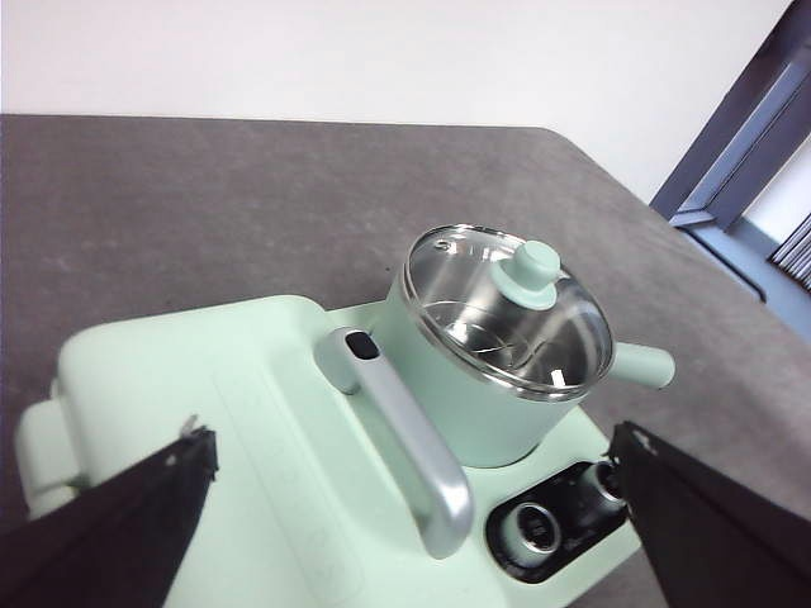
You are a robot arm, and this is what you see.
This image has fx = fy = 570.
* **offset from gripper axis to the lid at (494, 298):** right 0.052m, down 0.058m
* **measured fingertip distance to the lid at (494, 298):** 0.265m
